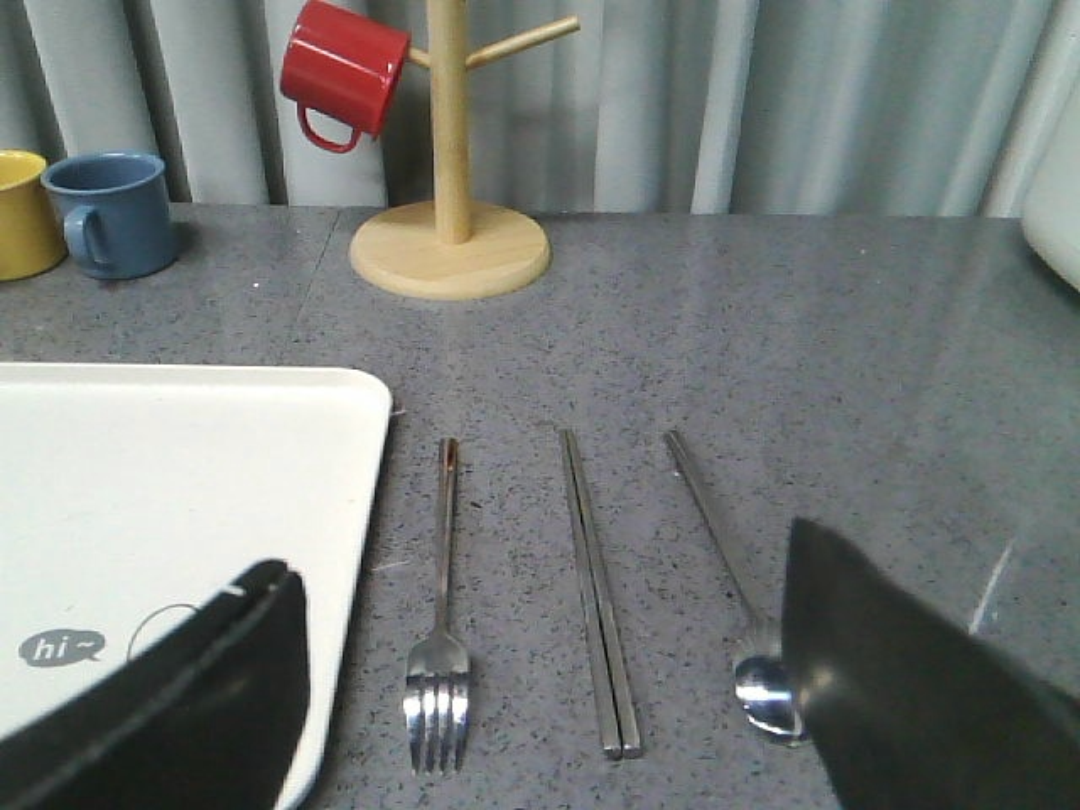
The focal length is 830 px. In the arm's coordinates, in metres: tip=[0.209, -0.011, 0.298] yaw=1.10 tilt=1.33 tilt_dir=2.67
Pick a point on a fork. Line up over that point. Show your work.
Fork: at (442, 633)
Where the gripper would land: below the image
Error right in the image: about -0.045 m
Error up in the image: about 0.148 m
Image right, in the arm's axes = (cos(yaw), sin(yaw)) = (cos(1.10), sin(1.10)) = (0.454, 0.891)
Image up, in the arm's axes = (-sin(yaw), cos(yaw)) = (-0.891, 0.454)
Move = error right * image right + error up * image up = -0.045 * (0.454, 0.891) + 0.148 * (-0.891, 0.454) = (-0.152, 0.027) m
Target = tip + move = (0.209, -0.011) + (-0.152, 0.027) = (0.057, 0.016) m
Distance to move = sqrt((-0.152)^2 + 0.027^2) = 0.154 m
Lined up to begin with (within 0.02 m)? 0.154 >= 0.02, so no
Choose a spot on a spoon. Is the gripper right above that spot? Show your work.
Spoon: at (766, 684)
Where the gripper would land: below the image
Error right in the image: about 0.083 m
Error up in the image: about 0.128 m
Image right, in the arm's axes = (cos(yaw), sin(yaw)) = (cos(1.10), sin(1.10)) = (0.454, 0.891)
Image up, in the arm's axes = (-sin(yaw), cos(yaw)) = (-0.891, 0.454)
Move = error right * image right + error up * image up = 0.083 * (0.454, 0.891) + 0.128 * (-0.891, 0.454) = (-0.076, 0.132) m
Target = tip + move = (0.209, -0.011) + (-0.076, 0.132) = (0.133, 0.121) m
Distance to move = sqrt((-0.076)^2 + 0.132^2) = 0.152 m
Lined up (within 0.02 m)? 0.152 >= 0.02, so no
